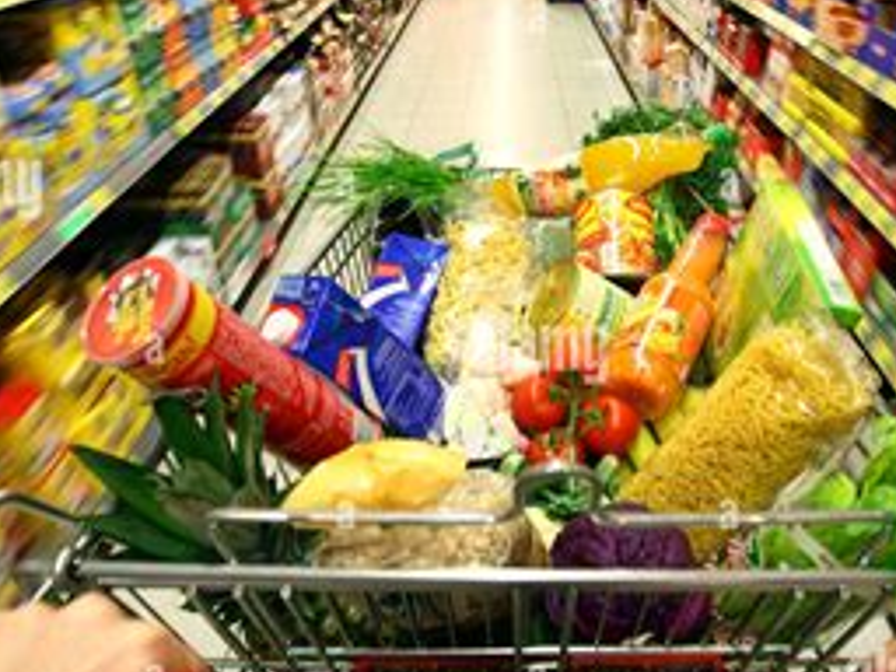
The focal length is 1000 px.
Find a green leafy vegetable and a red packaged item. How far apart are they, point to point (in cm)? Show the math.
Green leafy vegetable: at (194, 484), depth: about 62.9 cm
Red packaged item: at (222, 351), depth: about 74.1 cm
Gap across the image: about 9.2 cm
Depth gap = 74.1 - 62.9 = 11.2 cm
Straight-line distance = sqrt(gap across the image^2 + depth gap^2) = sqrt(9.2^2 + 11.2^2) = 14.5 cm
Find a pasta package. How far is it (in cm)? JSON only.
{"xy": [761, 425], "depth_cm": 73.0}
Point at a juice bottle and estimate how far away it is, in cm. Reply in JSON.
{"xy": [666, 323], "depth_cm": 95.4}
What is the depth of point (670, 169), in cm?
126.2
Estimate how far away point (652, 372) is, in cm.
90.6
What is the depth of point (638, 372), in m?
0.901
